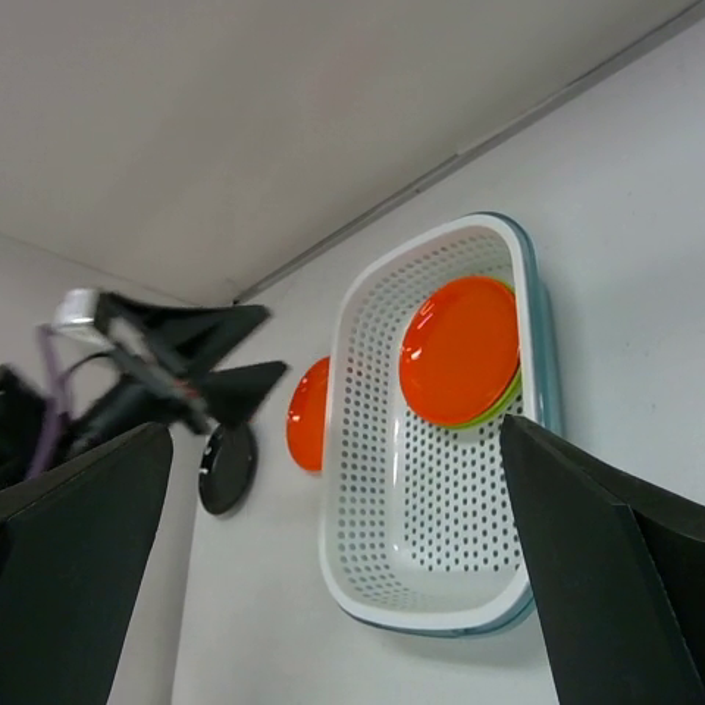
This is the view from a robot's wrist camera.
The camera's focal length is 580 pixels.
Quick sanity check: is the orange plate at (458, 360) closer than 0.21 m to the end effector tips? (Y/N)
N.

